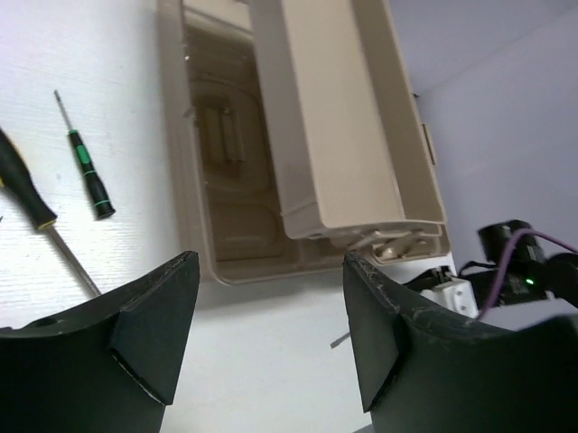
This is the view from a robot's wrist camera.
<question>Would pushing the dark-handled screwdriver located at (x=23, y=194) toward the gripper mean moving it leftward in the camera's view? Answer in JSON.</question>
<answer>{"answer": "no"}</answer>
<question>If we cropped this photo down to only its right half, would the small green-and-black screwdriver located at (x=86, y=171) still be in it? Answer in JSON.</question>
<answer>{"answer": "no"}</answer>
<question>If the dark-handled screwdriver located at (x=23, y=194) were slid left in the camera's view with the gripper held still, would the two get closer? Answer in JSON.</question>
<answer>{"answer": "no"}</answer>
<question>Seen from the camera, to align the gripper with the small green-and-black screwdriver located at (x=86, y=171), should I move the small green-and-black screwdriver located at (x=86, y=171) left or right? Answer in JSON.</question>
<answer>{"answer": "right"}</answer>
